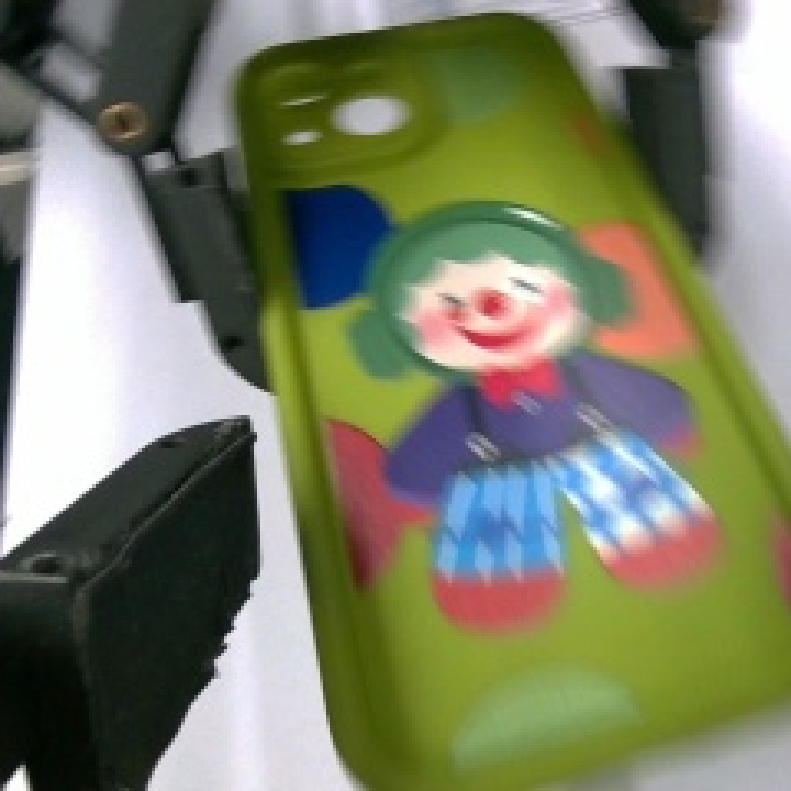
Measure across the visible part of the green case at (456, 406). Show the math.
Real span: about 6.7 cm
Opposite edges: (283, 437), (738, 357)
Apparent span = sqrt((738 - 283)^2 + (437 - 357)^2) = 462 px
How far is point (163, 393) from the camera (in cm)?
20.9
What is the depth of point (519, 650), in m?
0.087
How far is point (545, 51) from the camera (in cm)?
13.8
